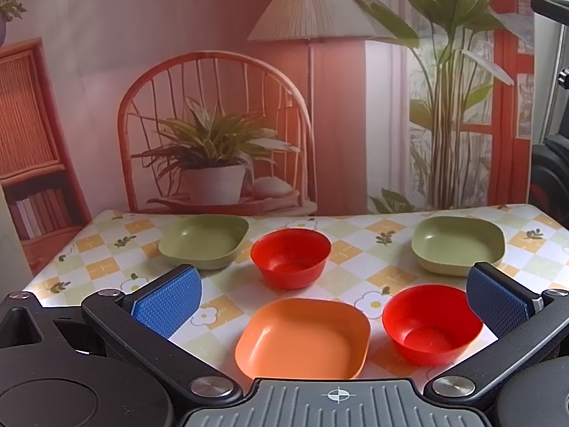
Prompt: Can you tell how far the orange plate at (x=296, y=338) is from the camera in centimetres? A rough figure will do.
Response: 49 centimeters

Prompt: width of the red bowl at (x=290, y=258) in centimetres? A rough figure will do.
Response: 11 centimeters

Prompt: Find the distance between the green dish at (x=448, y=243) and the camera. Answer in centimetres. A rough figure will do.
Response: 67 centimeters

Prompt: How far does the red bowl at (x=290, y=258) lie from the point of view of this shot in centimetres? A rough figure will do.
Response: 64 centimeters

